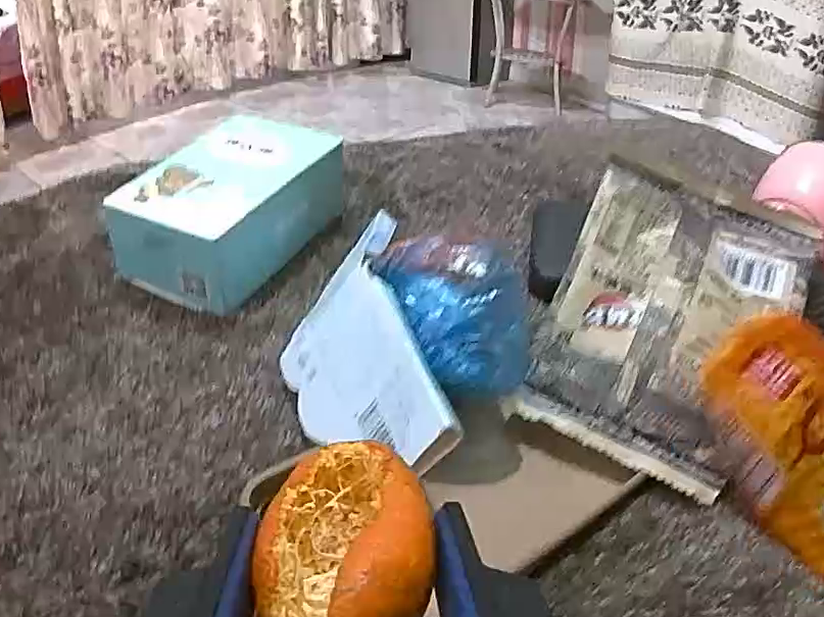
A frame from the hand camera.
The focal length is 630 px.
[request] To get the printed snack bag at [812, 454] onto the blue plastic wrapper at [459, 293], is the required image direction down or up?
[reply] Up.
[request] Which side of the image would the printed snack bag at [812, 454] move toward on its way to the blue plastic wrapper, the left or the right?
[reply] Left.
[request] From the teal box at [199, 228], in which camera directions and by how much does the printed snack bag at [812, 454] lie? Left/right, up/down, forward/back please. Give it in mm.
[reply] Right 213 millimeters / down 87 millimeters / back 94 millimeters.
